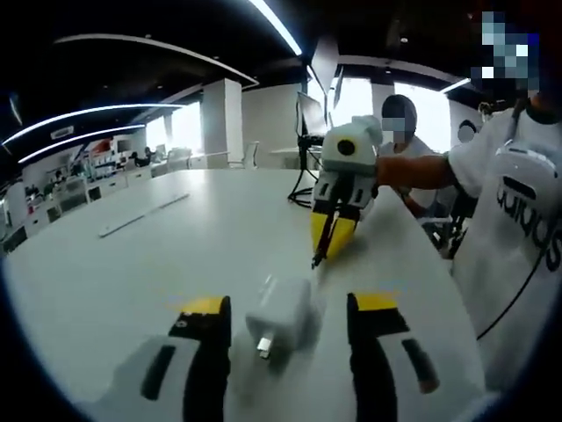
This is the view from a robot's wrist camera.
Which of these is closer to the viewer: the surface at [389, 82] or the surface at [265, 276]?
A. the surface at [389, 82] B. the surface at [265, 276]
B.
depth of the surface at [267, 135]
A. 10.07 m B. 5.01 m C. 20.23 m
B.
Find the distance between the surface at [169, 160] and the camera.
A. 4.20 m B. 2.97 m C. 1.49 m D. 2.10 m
D.
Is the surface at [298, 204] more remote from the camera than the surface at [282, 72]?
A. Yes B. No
B.
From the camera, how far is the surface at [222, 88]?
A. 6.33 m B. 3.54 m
B.
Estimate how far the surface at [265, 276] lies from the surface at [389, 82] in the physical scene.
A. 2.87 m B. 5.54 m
B.
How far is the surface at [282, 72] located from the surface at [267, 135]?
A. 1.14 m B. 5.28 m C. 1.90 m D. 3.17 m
C.
